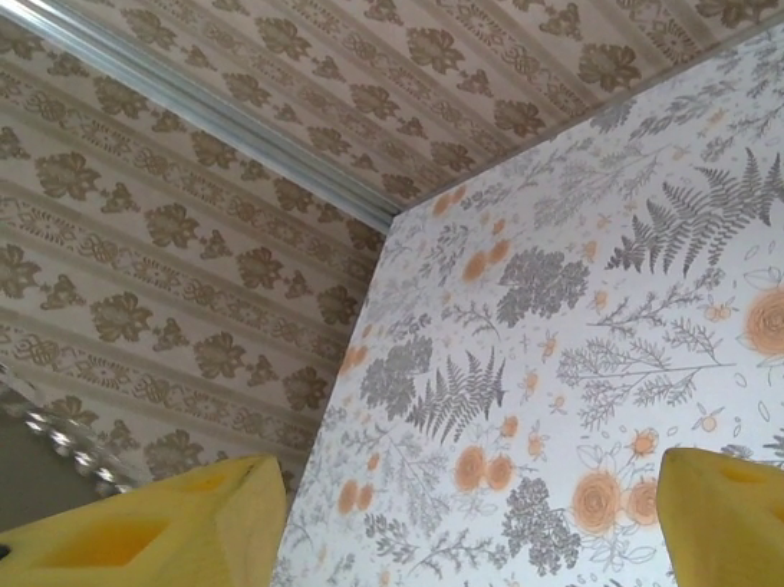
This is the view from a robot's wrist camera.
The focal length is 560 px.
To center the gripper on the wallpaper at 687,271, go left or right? Right
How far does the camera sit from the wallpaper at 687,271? 42.2 cm
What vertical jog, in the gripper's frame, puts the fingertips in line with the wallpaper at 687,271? Down 11.3 cm
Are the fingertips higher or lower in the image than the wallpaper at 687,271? Lower
